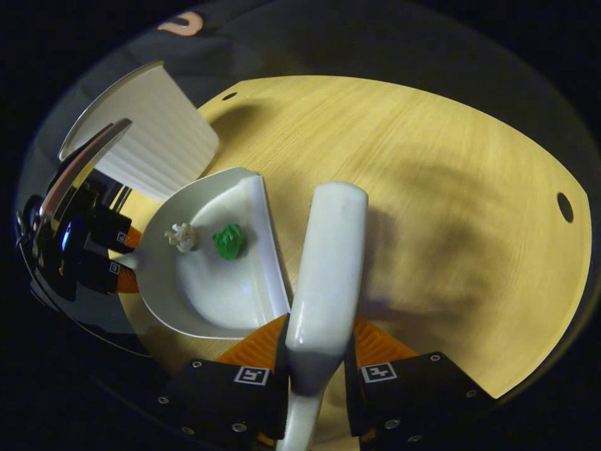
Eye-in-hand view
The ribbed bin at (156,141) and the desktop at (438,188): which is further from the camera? the ribbed bin
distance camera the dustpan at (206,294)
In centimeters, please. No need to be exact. 20 cm
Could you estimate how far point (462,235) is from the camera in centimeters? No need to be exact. 14 cm
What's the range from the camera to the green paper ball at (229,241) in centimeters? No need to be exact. 20 cm
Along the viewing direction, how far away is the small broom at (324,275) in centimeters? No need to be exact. 10 cm
